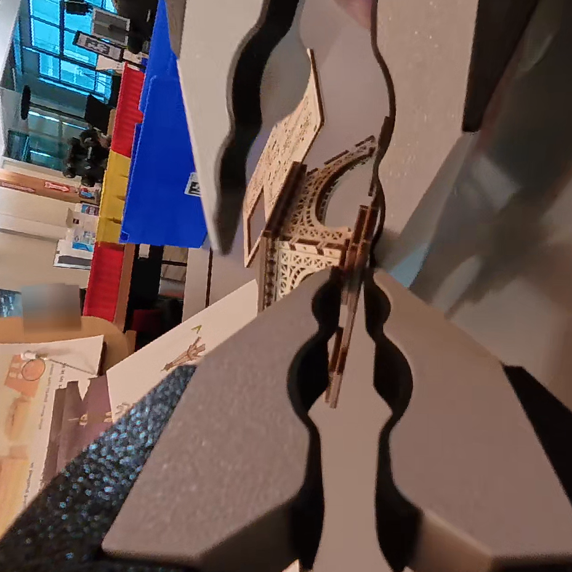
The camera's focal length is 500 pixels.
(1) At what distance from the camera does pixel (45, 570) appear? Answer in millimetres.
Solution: Looks like 64 mm.
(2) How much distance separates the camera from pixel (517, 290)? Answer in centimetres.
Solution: Depth: 15.1 cm.
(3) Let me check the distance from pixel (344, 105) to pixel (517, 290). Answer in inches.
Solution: It's about 8.0 in.
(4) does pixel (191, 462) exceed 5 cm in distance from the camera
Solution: yes
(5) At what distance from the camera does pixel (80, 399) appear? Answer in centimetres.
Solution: It's roughly 44.9 cm from the lens.
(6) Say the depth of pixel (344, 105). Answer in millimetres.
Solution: Estimated at 317 mm.
